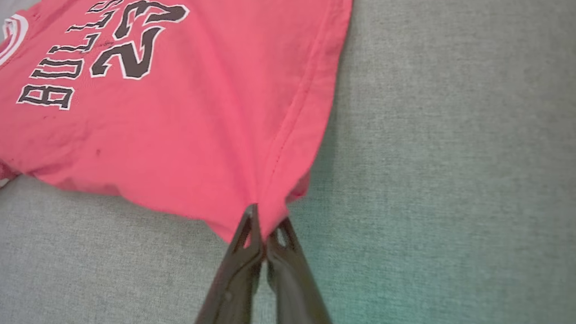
Distance (the surface at (63, 220), the surface at (466, 5)): 0.305 metres
the surface at (510, 219) depth from viewpoint: 0.136 metres
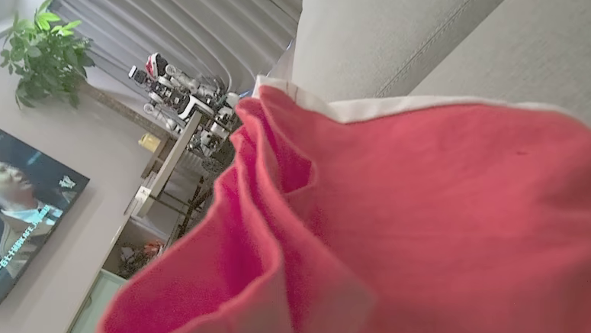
Distance (the surface at (271, 5), the surface at (14, 237)): 2.685 metres
the surface at (14, 237) depth from viewpoint: 2.238 metres
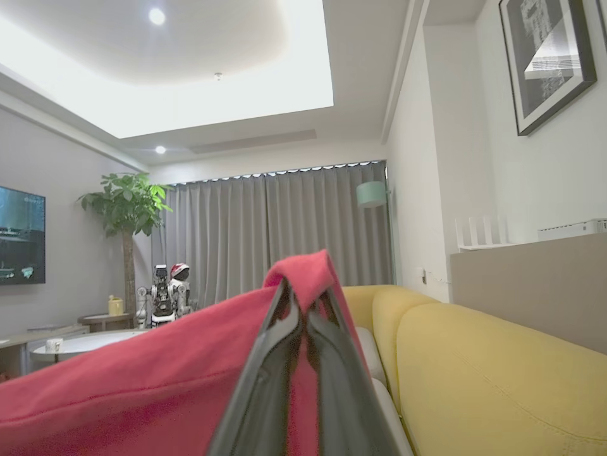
Distance (the surface at (238, 174), the surface at (172, 253)): 1.256 metres
the surface at (595, 159) depth from viewpoint: 0.752 metres
